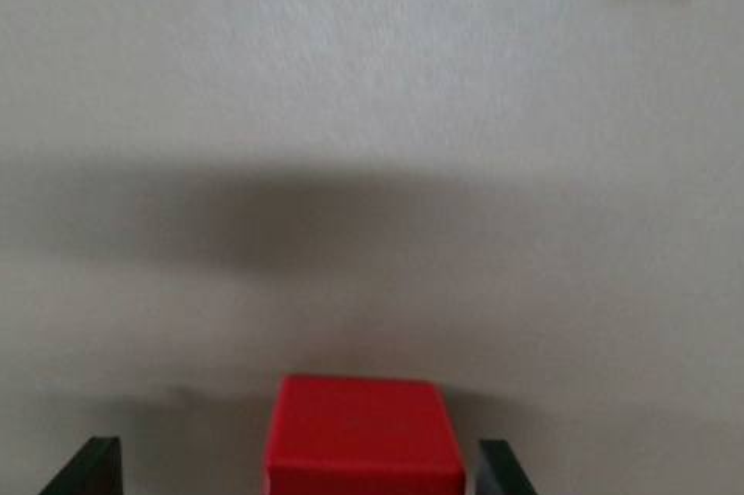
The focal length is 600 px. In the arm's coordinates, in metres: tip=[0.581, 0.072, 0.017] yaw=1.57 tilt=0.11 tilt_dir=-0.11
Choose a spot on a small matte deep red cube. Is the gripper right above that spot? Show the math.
Small matte deep red cube: pixel (364, 484)
Spot straight below the gripper: (301, 452)
Error right in the image ≈ 0.017 m
Error up in the image ≈ 0.003 m
Image right, in the arm's axes = (cos(yaw), sin(yaw)) = (cos(1.57), sin(1.57)) = (0.001, 1.000)
Image up, in the arm's axes = (-sin(yaw), cos(yaw)) = (-1.000, 0.001)
Move = error right × image right + error up × image up = 0.017 × (0.001, 1.000) + 0.003 × (-1.000, 0.001) = (-0.003, 0.017) m
Target = tip + move = (0.581, 0.072) + (-0.003, 0.017) = (0.578, 0.089) m
Distance to move = √((-0.003)² + 0.017²) = 0.017 m
Lined up (within 0.02 m)? 0.017 < 0.02, so yes
